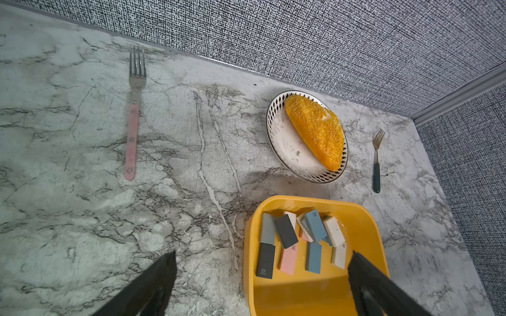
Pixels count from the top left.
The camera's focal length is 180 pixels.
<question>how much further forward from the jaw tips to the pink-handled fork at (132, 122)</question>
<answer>20.2 cm</answer>
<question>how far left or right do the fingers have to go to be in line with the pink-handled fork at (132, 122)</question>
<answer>Left 19.2 cm</answer>
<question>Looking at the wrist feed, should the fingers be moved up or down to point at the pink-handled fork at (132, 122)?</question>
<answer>Up</answer>
